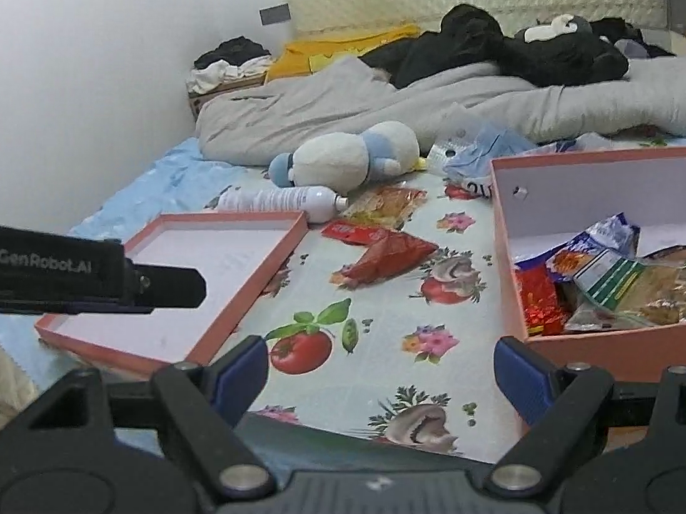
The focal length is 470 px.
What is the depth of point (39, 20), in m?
1.23
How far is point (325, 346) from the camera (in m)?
0.49
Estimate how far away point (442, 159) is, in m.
0.83
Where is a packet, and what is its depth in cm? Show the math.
Pixel: (396, 254)
Opposite edges: (345, 286), (419, 238)
Size in the image = sqrt((419 - 345)^2 + (286 - 238)^2) = 88 px
Real size ≈ 11.5 cm
Depth = focal length * real size / size in the image = 470 * 11.5 / 88 = 61.4 cm
